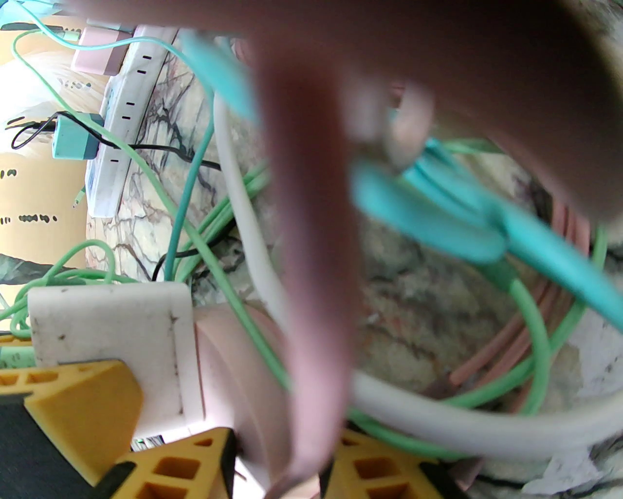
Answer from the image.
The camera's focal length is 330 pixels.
| the spot at x=530, y=223 depth (from camera) | 0.052 meters |
| the spot at x=237, y=140 depth (from camera) | 0.137 meters |
| the spot at x=26, y=351 depth (from camera) | 0.076 meters |
